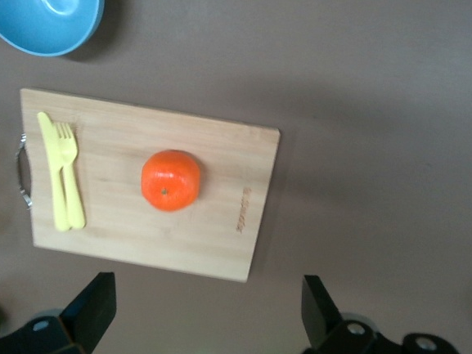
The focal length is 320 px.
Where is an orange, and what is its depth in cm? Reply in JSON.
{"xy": [171, 173], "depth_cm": 37.0}
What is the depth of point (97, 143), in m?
0.416
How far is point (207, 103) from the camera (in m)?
0.403
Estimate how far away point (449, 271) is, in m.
0.479
